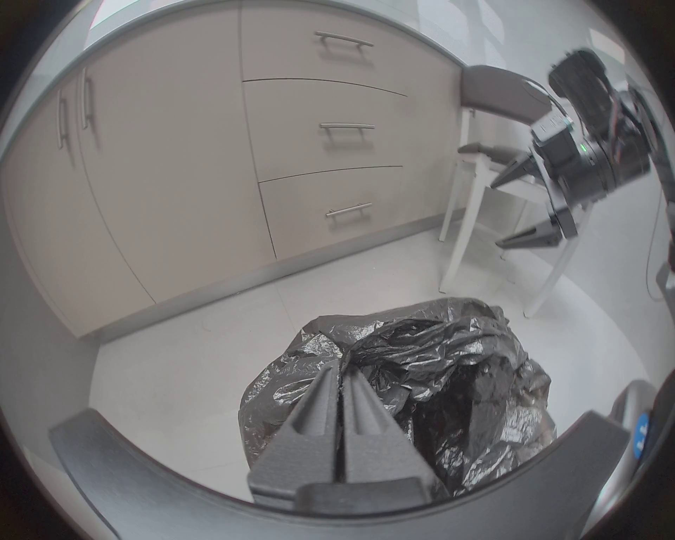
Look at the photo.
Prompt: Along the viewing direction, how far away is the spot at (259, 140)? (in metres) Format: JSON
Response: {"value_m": 0.313}

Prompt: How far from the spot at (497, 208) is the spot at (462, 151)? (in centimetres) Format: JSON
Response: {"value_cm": 68.7}

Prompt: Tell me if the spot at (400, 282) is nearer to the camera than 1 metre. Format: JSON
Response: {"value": true}

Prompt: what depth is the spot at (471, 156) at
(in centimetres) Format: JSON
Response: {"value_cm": 38.7}

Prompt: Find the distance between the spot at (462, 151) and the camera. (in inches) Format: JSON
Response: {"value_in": 18.4}

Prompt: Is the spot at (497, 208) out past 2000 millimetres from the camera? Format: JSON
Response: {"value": false}

